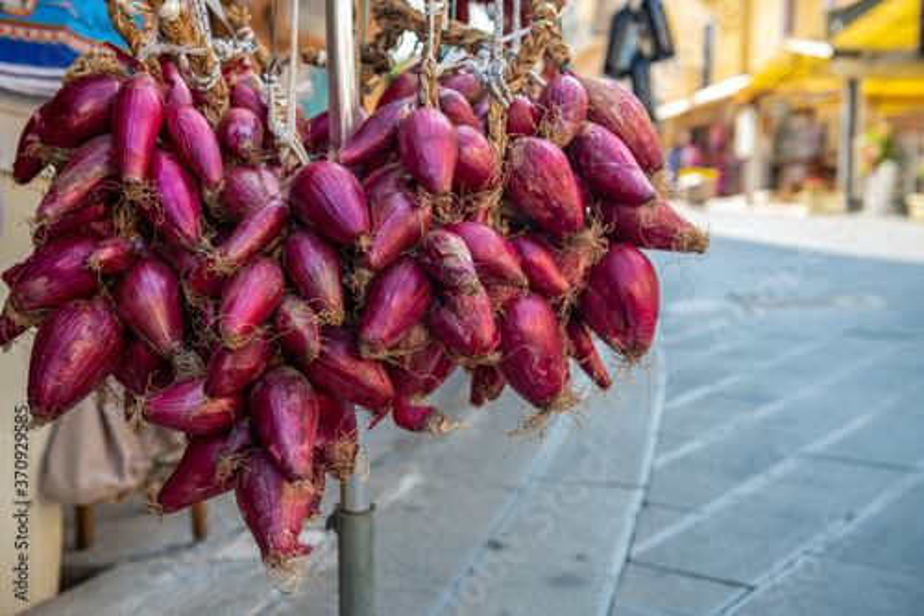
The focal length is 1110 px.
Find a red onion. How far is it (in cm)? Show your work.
Pixel: (72, 356)
Edges: (36, 417), (106, 300)
Apparent size = √((106 - 36)² + (417 - 300)²) = 136 px
True size ≈ 9.0 cm
Distance from the camera = focal length × true size / apparent size = 1110 × 9.0 / 136 = 73.5 cm
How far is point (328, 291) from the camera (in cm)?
73.4
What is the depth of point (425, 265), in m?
0.754
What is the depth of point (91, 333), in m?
0.736
